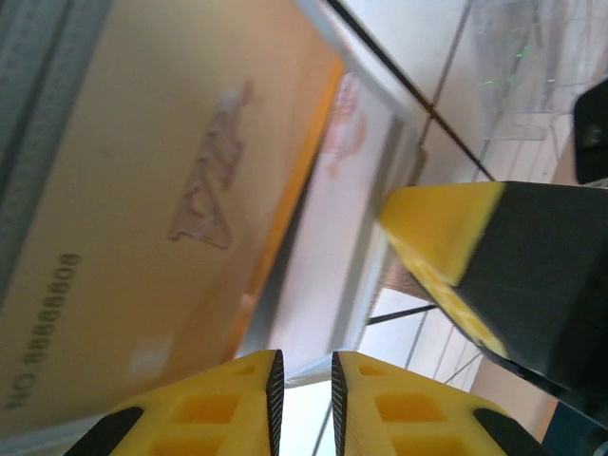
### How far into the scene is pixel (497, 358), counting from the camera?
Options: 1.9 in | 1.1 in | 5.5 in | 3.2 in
5.5 in

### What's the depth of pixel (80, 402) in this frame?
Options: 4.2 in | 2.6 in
2.6 in

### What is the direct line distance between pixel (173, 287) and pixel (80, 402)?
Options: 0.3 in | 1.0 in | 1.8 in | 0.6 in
1.0 in

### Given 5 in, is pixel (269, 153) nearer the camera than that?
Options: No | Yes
Yes

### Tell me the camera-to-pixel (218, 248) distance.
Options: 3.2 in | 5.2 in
3.2 in

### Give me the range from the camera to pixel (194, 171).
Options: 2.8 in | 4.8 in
2.8 in

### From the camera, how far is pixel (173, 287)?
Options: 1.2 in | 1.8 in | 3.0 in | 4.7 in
3.0 in

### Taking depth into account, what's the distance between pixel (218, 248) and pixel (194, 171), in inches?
0.7 in

